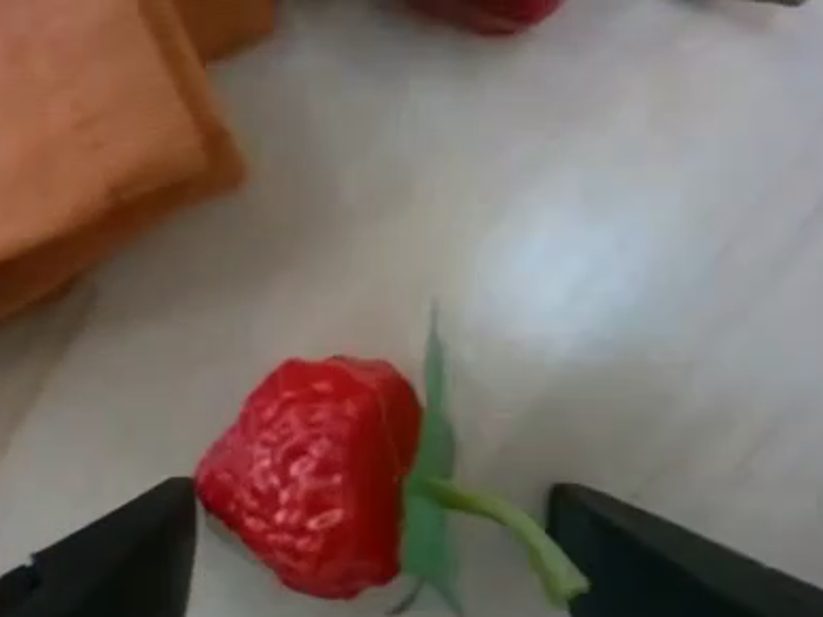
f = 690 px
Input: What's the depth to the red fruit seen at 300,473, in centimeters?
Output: 9.1
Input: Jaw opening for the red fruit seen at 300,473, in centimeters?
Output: 2.9
